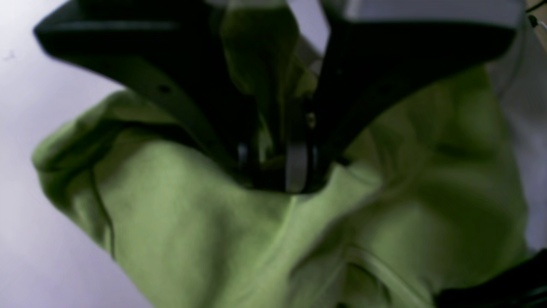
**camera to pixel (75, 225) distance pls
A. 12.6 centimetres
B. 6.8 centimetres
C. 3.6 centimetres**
A.

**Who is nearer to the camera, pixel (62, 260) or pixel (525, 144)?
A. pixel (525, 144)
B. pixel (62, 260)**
B.

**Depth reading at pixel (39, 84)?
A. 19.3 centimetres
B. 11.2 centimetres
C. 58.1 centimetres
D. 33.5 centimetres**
B.

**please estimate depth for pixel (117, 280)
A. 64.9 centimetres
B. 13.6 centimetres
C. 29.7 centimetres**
B.

